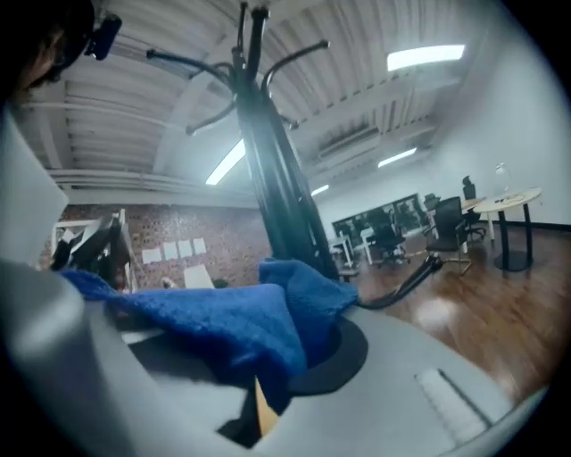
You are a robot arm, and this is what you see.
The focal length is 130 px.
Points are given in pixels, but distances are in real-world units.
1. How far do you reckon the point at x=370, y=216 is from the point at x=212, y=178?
That's roughly 3219 millimetres.
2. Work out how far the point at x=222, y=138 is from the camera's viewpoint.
Maybe 1865 millimetres.
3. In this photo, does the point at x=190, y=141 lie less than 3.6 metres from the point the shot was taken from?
yes
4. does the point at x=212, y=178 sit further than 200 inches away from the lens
no
